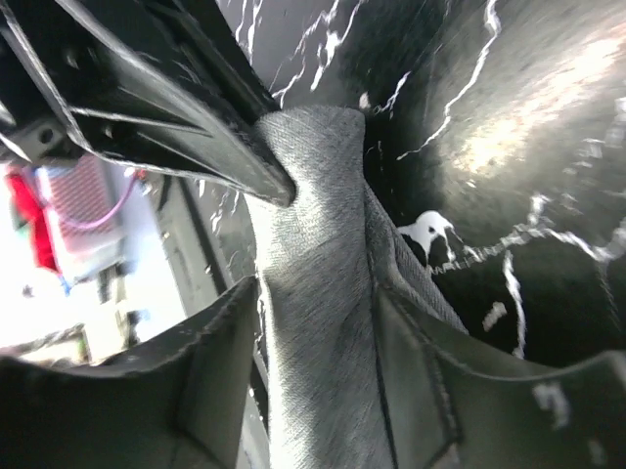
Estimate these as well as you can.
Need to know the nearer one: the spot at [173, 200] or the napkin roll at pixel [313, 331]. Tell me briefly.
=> The napkin roll at pixel [313, 331] is closer to the camera.
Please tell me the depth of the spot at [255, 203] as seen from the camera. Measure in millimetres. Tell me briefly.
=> 140 mm, roughly.
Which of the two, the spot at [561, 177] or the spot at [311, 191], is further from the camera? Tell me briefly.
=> I think the spot at [311, 191].
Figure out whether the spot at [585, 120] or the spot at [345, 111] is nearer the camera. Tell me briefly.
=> Going with the spot at [585, 120].
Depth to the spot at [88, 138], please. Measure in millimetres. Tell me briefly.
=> 134 mm, roughly.
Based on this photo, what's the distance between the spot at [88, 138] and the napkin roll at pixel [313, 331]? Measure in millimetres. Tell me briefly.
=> Around 105 mm.
